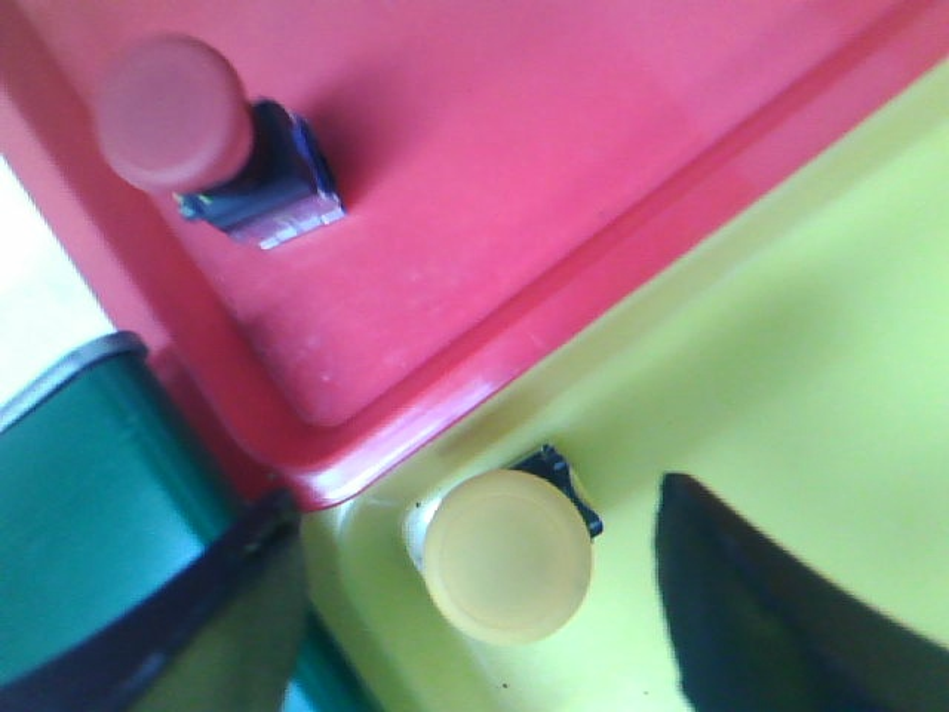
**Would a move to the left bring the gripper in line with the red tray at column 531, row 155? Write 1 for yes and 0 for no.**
0

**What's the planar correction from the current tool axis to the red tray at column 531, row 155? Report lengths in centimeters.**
right 1.6; up 4.3

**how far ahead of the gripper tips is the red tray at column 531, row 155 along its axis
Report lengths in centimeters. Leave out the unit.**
15.1

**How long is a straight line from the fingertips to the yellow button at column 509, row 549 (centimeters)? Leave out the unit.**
4.9

